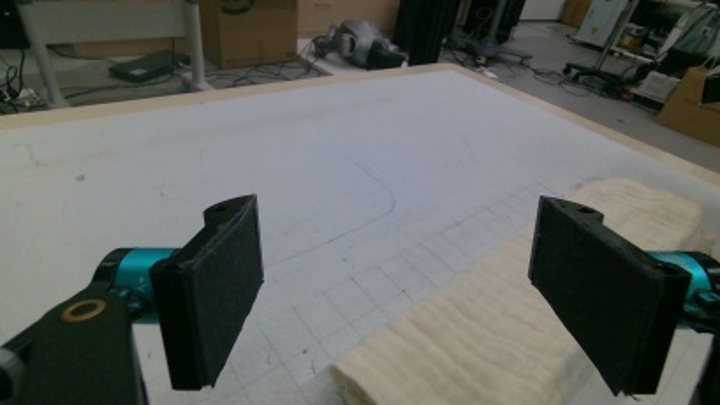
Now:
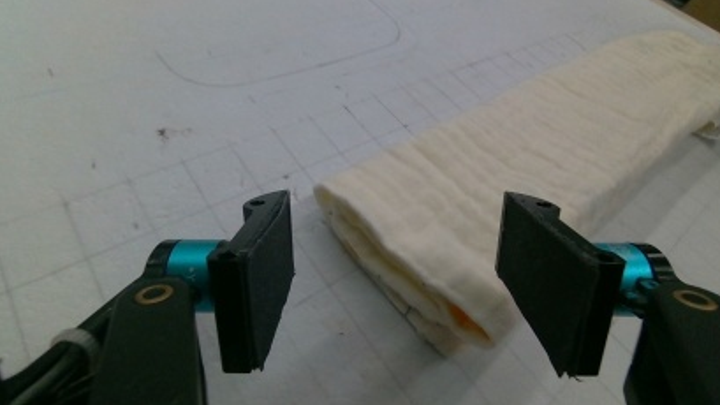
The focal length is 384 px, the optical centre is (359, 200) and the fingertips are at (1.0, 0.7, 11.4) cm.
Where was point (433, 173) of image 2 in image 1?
[427, 344]
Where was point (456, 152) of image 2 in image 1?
[446, 321]
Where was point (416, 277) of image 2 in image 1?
out of view
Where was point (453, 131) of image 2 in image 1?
[443, 301]
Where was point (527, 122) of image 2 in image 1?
[504, 286]
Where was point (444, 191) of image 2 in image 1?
[437, 361]
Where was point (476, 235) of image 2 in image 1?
[467, 403]
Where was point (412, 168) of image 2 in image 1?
[409, 341]
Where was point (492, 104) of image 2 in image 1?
[473, 271]
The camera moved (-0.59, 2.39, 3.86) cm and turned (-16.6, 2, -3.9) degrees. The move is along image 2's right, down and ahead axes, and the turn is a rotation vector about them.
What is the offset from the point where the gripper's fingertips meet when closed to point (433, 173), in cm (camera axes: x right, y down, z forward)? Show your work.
Same point in image 1: (427, 344)
Lens distortion: small
With the camera's turn undone = (427, 344) rotated by (16.6, -2, 3.9) degrees = (404, 230)
Shift in y = 230 - 173 = 57 px
Pixels from centre = 230 - 200 = 30 px
Depth = (focal length × move down - pixels from centre × move ahead) / shift = (384 × 2.39 - 30 × 3.86) / 57 = (917.76 - 115.8) / 57 = 801.96 / 57 = 14.1 cm
Right of the camera = (x - centre x) × depth / focal length = (433 - 359) × 14.1 / 384 = 2.7 cm
Down from the camera = (y - centre y) × depth / focal length = (173 - 200) × 14.1 / 384 = -1.0 cm
Offset = (right, down, depth) - fingertips = (2.7, -1.0, 14.1) - (1.0, 0.7, 11.4) = (1.7, -1.7, 2.7) cm
Between the fingers? no
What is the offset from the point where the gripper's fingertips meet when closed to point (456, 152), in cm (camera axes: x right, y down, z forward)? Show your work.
Same point in image 1: (446, 321)
Lens distortion: small
With the camera's turn undone = (446, 321) rotated by (16.6, -2, 3.9) degrees = (424, 210)
Shift in y = 210 - 152 = 58 px
Pixels from centre = 210 - 200 = 10 px
Depth = (focal length × move down - pixels from centre × move ahead) / shift = (384 × 2.39 - 10 × 3.86) / 58 = (917.76 - 38.6) / 58 = 879.16 / 58 = 15.2 cm
Right of the camera = (x - centre x) × depth / focal length = (456 - 359) × 15.2 / 384 = 3.8 cm
Down from the camera = (y - centre y) × depth / focal length = (152 - 200) × 15.2 / 384 = -1.9 cm
Offset = (right, down, depth) - fingertips = (3.8, -1.9, 15.2) - (1.0, 0.7, 11.4) = (2.8, -2.6, 3.8) cm
Between the fingers? no
